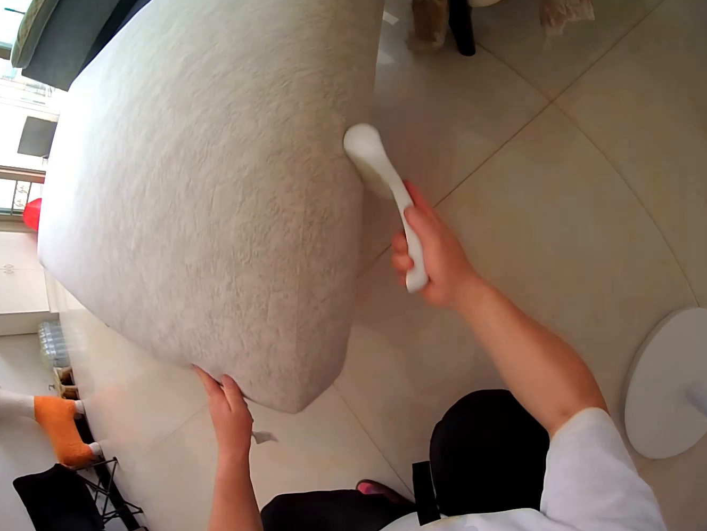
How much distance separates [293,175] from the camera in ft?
1.098

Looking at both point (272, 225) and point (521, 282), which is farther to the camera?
point (521, 282)

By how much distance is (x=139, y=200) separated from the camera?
1.370ft

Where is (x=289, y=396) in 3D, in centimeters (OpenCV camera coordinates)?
(-7.7, 15.9, 37.1)

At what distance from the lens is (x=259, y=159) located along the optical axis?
1.094ft

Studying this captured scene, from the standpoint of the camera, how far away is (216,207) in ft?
1.157

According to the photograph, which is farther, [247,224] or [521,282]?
[521,282]

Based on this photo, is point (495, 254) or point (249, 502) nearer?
point (249, 502)

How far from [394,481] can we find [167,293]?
0.665 meters

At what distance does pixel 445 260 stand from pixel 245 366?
264 millimetres

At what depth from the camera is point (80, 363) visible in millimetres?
1665

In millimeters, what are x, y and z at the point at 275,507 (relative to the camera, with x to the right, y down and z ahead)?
(-144, 454, 476)

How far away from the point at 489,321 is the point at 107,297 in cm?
62.5

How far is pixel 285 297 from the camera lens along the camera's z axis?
35.0 cm

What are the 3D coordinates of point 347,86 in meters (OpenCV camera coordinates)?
(-0.005, -0.215, 0.350)

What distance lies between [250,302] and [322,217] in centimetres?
12.5

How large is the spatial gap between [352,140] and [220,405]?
0.371m

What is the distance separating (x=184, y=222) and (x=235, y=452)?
11.97 inches

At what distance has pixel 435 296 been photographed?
13.98 inches

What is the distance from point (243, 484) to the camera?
0.342 metres

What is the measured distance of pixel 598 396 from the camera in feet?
0.822
